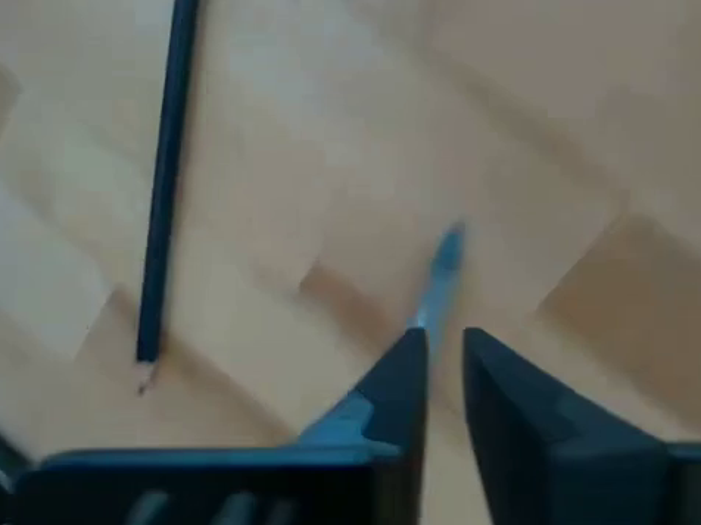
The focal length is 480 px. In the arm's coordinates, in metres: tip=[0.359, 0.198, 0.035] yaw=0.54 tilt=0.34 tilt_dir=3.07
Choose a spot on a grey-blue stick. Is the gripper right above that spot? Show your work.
Grey-blue stick: at (439, 268)
Where the gripper would land: (473, 305)
Offset right in the picture ≈ -0.010 m
Offset up in the picture ≈ 0.011 m
Picture right, in the arm's axes = (cos(yaw), sin(yaw)) = (cos(0.54), sin(0.54)) = (0.858, 0.514)
Picture up, in the arm's axes = (-sin(yaw), cos(yaw)) = (-0.514, 0.858)
Move = offset right * picture right + offset up * picture up = -0.010 * (0.858, 0.514) + 0.011 * (-0.514, 0.858) = (-0.014, 0.004) m
Target = tip + move = (0.359, 0.198) + (-0.014, 0.004) = (0.345, 0.202) m
Length of the move = sqrt((-0.014)^2 + 0.004^2) = 0.015 m
Lined up (within 0.02 m)? 0.015 < 0.02, so yes
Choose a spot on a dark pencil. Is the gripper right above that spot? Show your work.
Dark pencil: at (167, 177)
Where the gripper would land: (473, 305)
Offset right in the picture ≈ -0.102 m
Offset up in the picture ≈ 0.038 m
Picture right, in the arm's axes = (cos(yaw), sin(yaw)) = (cos(0.54), sin(0.54)) = (0.858, 0.514)
Picture up, in the arm's axes = (-sin(yaw), cos(yaw)) = (-0.514, 0.858)
Move = offset right * picture right + offset up * picture up = -0.102 * (0.858, 0.514) + 0.038 * (-0.514, 0.858) = (-0.107, -0.020) m
Target = tip + move = (0.359, 0.198) + (-0.107, -0.020) = (0.252, 0.178) m
Length of the move = sqrt((-0.107)^2 + (-0.020)^2) = 0.109 m
Lined up (within 0.02 m)? 0.109 >= 0.02, so no
